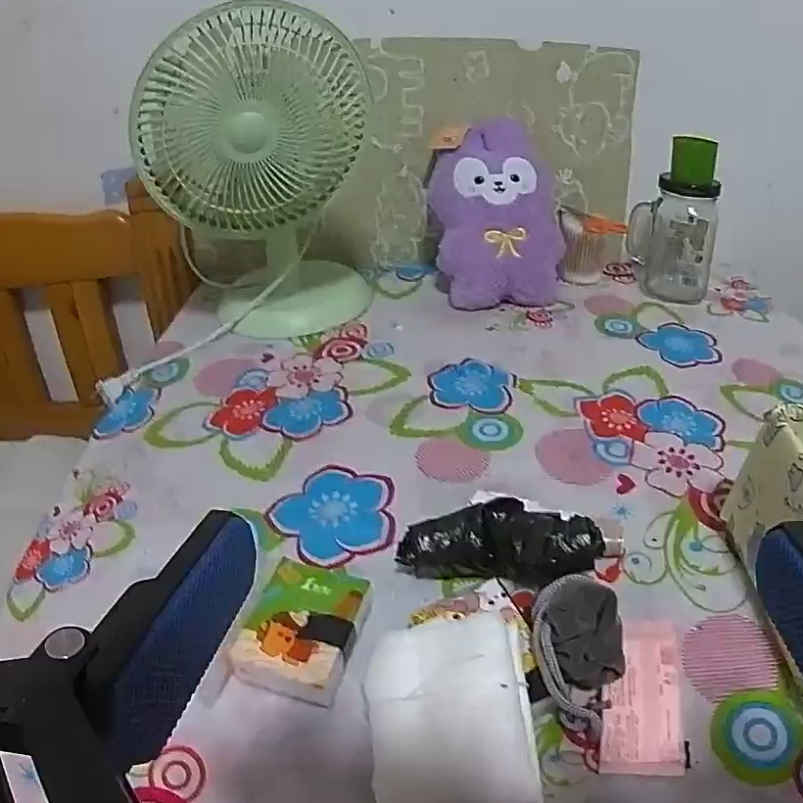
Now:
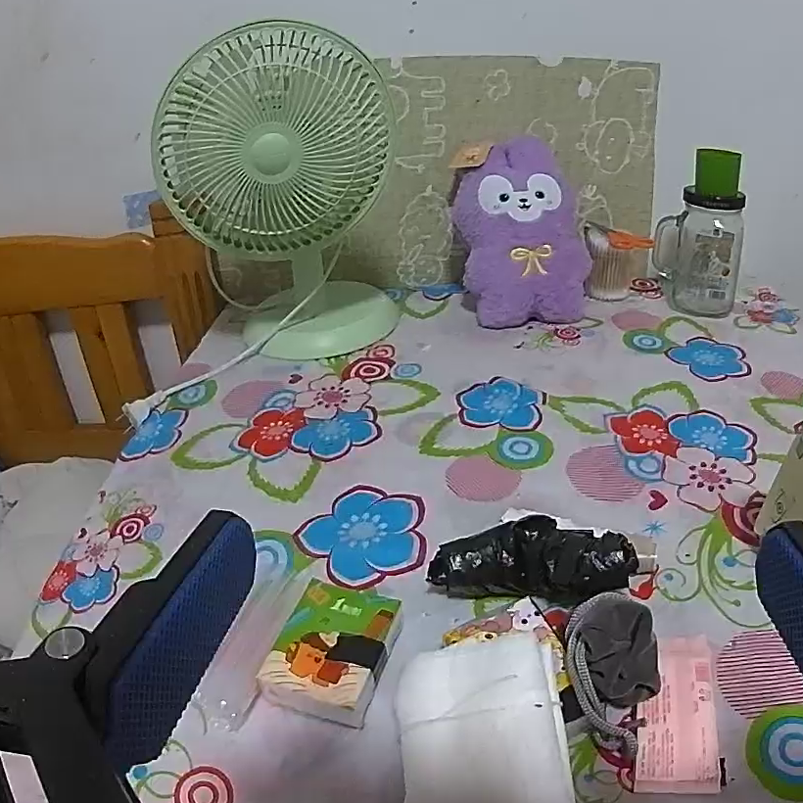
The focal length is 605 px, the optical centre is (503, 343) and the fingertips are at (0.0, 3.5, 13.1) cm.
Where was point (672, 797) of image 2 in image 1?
[636, 778]
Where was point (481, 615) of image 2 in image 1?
[449, 595]
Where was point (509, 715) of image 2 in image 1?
[476, 694]
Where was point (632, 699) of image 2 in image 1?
[597, 681]
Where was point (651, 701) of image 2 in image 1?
[616, 683]
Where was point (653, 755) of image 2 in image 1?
[618, 737]
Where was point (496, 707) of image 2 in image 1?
[463, 686]
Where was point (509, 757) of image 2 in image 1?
[476, 736]
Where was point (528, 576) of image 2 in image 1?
[496, 557]
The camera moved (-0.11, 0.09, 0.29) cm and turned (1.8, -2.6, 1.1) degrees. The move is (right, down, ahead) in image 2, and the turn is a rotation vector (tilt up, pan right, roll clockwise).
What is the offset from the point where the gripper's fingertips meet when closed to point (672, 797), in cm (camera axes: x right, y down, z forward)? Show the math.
In image 1: (636, 778)
Lens distortion: too large to triangulate
Depth ≈ 20.4 cm
Right of the camera ≈ 7.5 cm
Down from the camera ≈ 20.1 cm
From the fingertips = (right, down, depth) − fingertips = (7.5, 20.1, 20.4) − (0.0, 3.5, 13.1) = (7.5, 16.6, 7.3) cm
Is that point where the fingertips would close? no
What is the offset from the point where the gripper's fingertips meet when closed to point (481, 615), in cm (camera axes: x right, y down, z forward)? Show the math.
In image 1: (449, 595)
Lens distortion: too large to triangulate
Depth ≈ 30.9 cm
Right of the camera ≈ -1.2 cm
Down from the camera ≈ 15.0 cm
From the fingertips = (right, down, depth) − fingertips = (-1.2, 15.0, 30.9) − (0.0, 3.5, 13.1) = (-1.2, 11.5, 17.8) cm
Is that point where the fingertips would close? no
